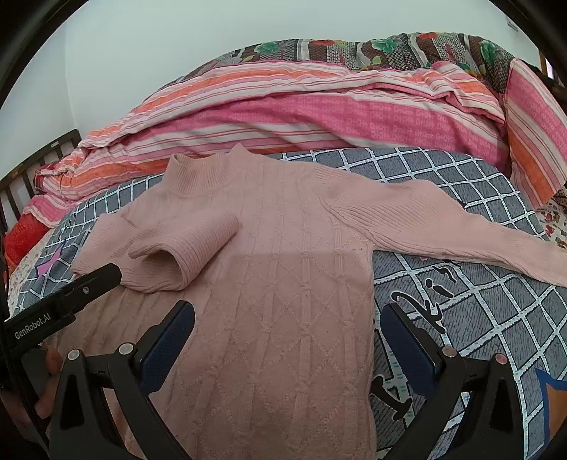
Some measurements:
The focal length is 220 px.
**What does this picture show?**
A dusty-pink long-sleeved top lies spread on a bed with a dark checked sheet, with striped pink and orange bedding behind it and black gripper parts in the foreground.

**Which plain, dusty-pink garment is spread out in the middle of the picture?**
Sweater

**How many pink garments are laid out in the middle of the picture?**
Just one

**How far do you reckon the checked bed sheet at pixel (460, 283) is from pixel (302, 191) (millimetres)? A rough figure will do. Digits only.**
197

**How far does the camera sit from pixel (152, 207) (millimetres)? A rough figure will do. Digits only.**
296

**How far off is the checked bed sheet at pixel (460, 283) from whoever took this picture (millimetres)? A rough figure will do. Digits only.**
127

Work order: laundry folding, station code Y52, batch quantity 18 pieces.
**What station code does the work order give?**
The station code is Y52.

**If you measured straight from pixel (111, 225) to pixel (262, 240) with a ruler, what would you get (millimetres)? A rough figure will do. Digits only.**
261

